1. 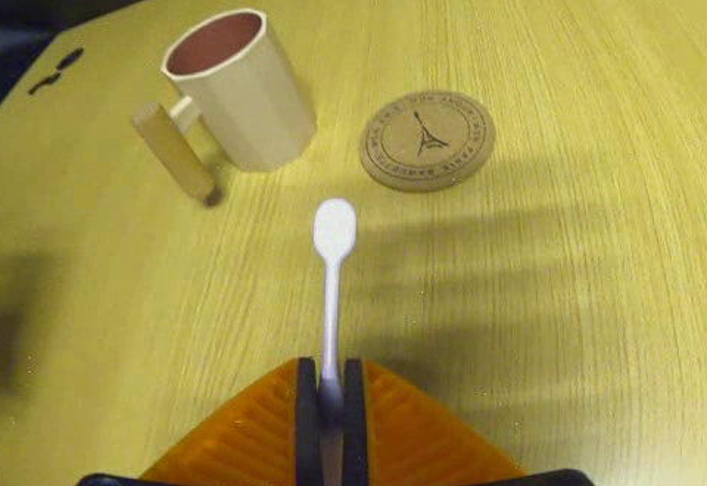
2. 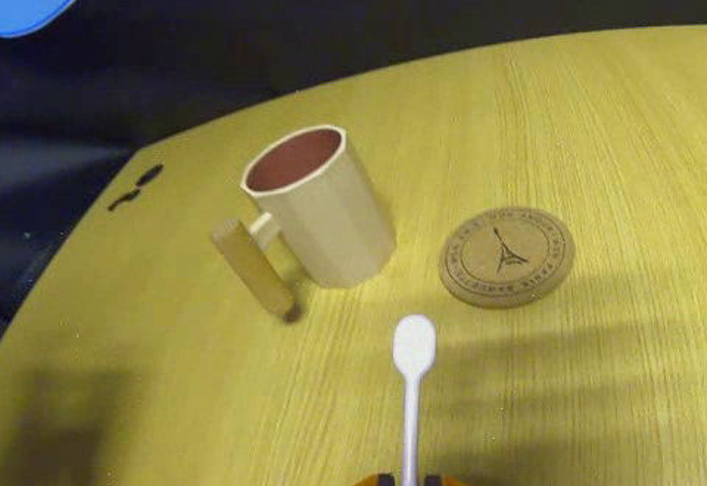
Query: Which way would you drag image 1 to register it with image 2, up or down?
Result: Down.
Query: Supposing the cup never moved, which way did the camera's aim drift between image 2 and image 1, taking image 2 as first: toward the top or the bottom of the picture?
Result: The bottom.
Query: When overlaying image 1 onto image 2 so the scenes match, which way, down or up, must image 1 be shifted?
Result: Down.
